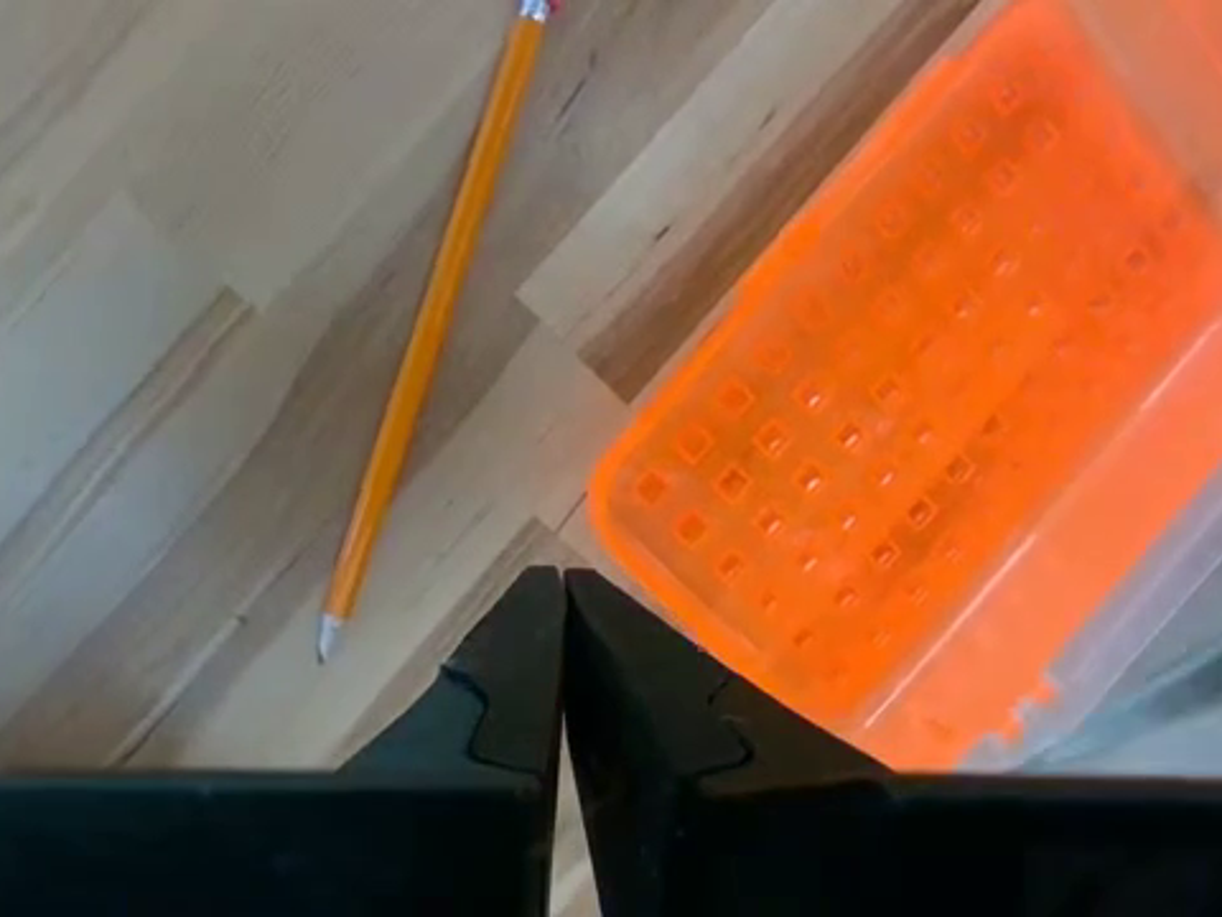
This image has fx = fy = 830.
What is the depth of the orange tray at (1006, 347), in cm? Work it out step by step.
Real size ~ 13.7 cm
Edge pixels: (812, 199), (1193, 497)
Size in pixels = sqrt((1193 - 812)**2 + (497 - 199)**2) = 484 px
Distance = focal length * real size / size in pixels = 830 * 13.7 / 484 = 23.5 cm
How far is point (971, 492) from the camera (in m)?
0.25
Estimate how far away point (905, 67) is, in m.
0.23
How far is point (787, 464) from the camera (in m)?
0.24
